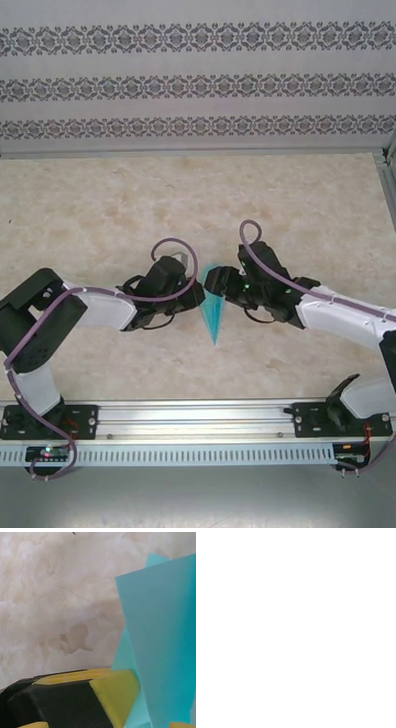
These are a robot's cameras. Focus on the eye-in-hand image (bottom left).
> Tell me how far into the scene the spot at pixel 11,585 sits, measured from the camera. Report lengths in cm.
29.9
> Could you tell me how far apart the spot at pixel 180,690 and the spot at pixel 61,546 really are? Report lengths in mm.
175
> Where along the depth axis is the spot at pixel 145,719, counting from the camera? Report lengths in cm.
16.3
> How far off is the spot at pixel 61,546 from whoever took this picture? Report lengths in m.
0.237
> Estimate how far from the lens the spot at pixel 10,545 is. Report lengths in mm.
303
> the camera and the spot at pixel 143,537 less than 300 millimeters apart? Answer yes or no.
Yes
